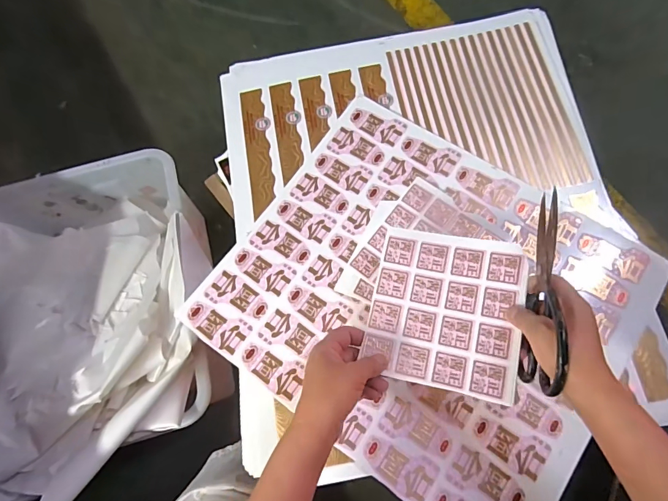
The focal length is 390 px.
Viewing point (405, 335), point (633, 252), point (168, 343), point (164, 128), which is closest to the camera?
point (405, 335)

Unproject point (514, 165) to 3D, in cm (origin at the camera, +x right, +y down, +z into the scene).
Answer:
(26.2, -12.3, 55.8)

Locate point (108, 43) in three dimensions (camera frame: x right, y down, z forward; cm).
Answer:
(-72.1, -66.4, 129.8)

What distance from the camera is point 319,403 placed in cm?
34.8

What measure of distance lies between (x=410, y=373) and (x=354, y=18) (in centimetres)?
125.3

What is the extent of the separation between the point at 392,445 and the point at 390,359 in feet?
0.38

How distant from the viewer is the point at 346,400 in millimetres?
364

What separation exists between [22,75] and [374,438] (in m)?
1.49

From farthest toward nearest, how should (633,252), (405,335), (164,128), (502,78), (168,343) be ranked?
(164,128)
(168,343)
(502,78)
(633,252)
(405,335)

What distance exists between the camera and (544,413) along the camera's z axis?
45.6 cm

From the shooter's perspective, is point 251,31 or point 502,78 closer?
point 502,78

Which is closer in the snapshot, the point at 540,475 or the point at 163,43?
the point at 540,475

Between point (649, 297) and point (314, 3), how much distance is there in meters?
1.32

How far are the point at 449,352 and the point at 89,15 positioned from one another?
1.64 meters

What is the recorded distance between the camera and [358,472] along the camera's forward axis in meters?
0.45

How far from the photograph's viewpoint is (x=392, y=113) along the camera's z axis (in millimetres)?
607

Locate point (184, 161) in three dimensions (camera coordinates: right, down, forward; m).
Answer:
(-0.461, -0.277, 1.244)

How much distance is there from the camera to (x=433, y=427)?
466 mm

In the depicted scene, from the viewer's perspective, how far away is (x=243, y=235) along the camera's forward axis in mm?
565

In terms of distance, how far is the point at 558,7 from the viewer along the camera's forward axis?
3.741ft

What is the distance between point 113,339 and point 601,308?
2.465 feet

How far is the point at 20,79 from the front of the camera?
1.26 metres
